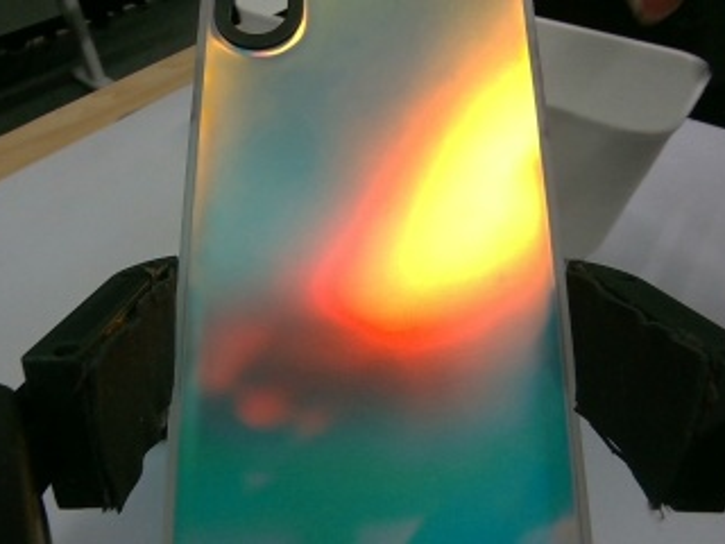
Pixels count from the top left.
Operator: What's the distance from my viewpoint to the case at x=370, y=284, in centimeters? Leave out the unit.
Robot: 8.5
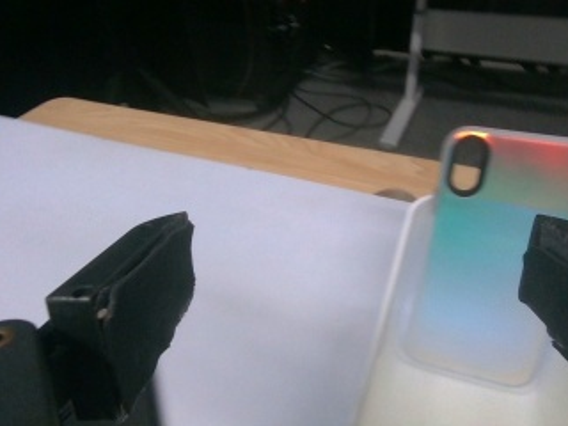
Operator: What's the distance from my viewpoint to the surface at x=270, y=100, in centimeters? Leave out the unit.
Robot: 171.6
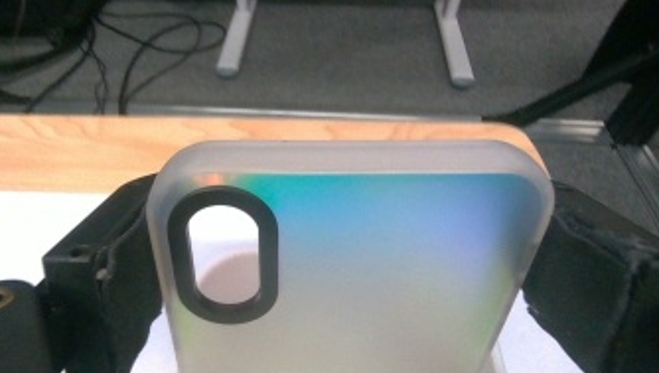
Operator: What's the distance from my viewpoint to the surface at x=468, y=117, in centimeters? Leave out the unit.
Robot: 131.4
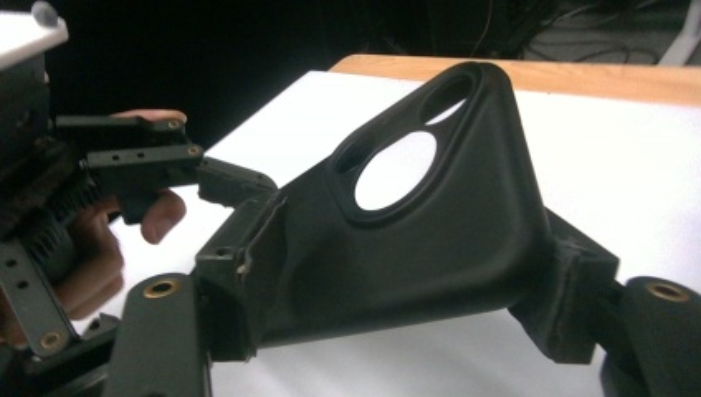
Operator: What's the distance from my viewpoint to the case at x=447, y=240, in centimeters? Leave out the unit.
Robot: 9.0
